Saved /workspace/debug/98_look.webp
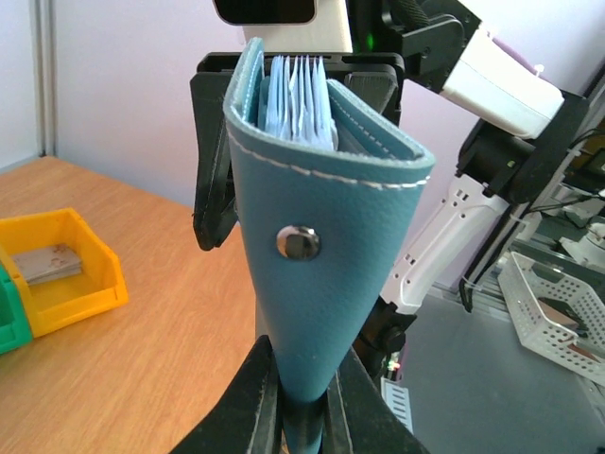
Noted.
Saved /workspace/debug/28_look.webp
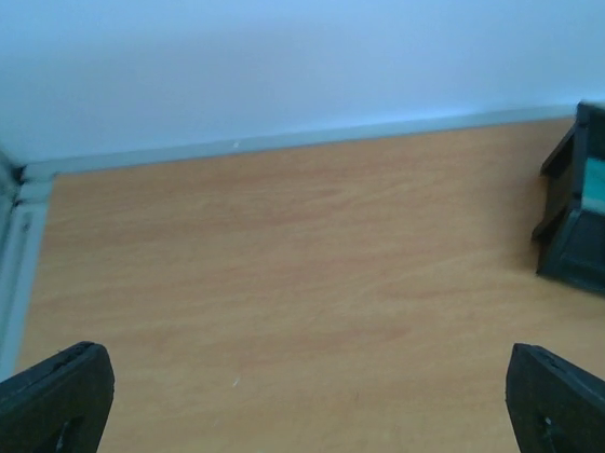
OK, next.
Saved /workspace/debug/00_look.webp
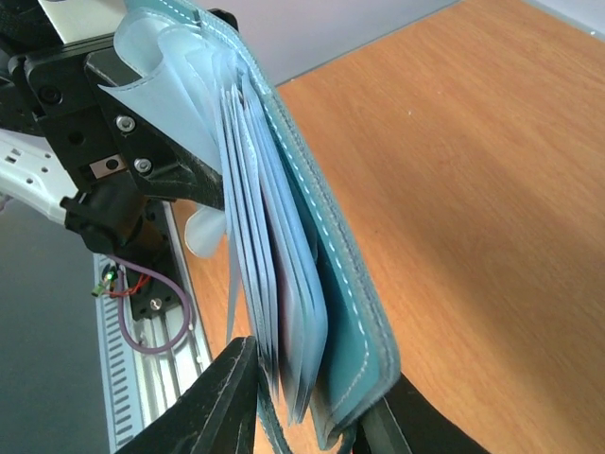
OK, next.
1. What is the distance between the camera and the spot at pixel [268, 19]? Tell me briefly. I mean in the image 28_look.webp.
380 millimeters from the camera.
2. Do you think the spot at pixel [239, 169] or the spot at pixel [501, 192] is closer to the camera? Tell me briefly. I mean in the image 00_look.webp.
That would be the spot at pixel [239, 169].
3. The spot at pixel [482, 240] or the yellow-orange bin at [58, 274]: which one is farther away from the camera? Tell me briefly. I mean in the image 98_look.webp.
The spot at pixel [482, 240] is further away.
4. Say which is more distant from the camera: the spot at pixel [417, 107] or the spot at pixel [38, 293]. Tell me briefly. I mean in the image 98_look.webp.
I'd go with the spot at pixel [417, 107].
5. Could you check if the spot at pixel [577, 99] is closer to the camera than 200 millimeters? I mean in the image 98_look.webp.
no
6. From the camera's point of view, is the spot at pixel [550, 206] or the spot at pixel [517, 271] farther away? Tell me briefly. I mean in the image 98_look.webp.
The spot at pixel [517, 271].
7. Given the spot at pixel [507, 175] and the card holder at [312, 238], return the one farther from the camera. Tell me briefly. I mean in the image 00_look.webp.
The spot at pixel [507, 175].
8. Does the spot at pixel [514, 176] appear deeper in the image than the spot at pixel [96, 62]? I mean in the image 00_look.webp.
yes
